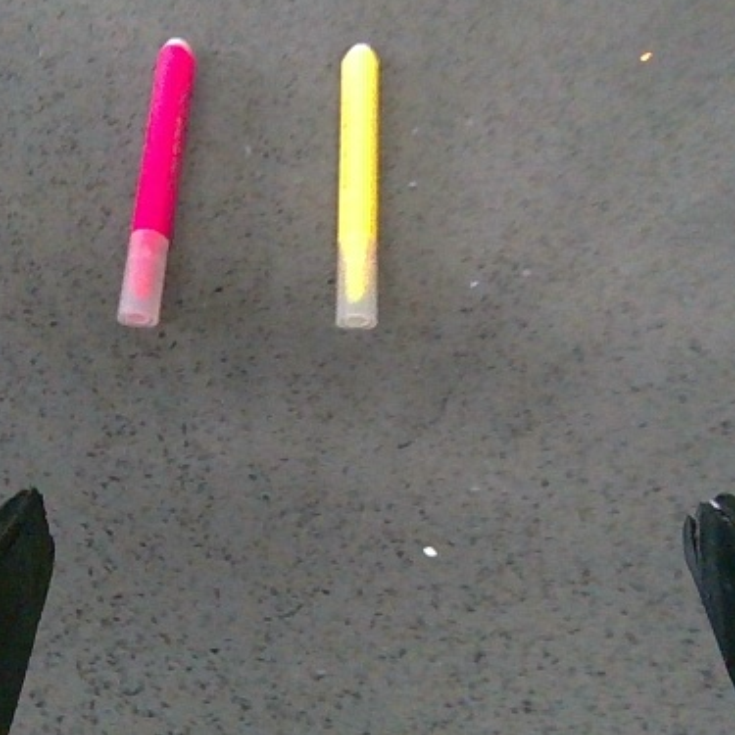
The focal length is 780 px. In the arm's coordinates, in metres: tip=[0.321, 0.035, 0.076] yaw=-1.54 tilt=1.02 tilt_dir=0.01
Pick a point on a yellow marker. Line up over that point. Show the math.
Yellow marker: pixel (359, 69)
Where the gripper would land: (291, 666)
Error right in the image ≈ 0.023 m
Error up in the image ≈ 0.237 m
Image right, in the arm's axes = (cos(yaw), sin(yaw)) = (cos(-1.54), sin(-1.54)) = (0.031, -1.000)
Image up, in the arm's axes = (-sin(yaw), cos(yaw)) = (1.000, 0.031)
Move = error right × image right + error up × image up = 0.023 × (0.031, -1.000) + 0.237 × (1.000, 0.031) = (0.238, -0.016) m
New position = tip + move = (0.321, 0.035) + (0.238, -0.016) = (0.559, 0.019) m
Length of the move = √(0.238² + (-0.016)²) = 0.239 m
Lined up before the move (within 0.02 m)? 0.239 ≥ 0.02, so no
